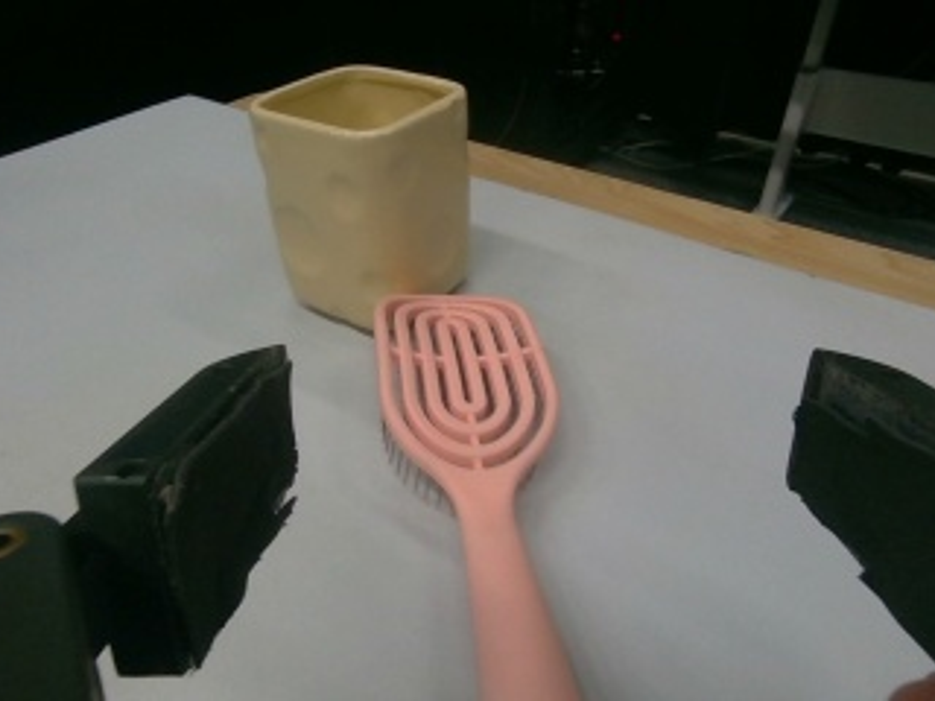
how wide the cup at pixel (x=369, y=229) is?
3.8 in, roughly.
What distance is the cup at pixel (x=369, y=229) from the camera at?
Close to 11.2 in.
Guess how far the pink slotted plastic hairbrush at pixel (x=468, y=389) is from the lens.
About 10.2 in.
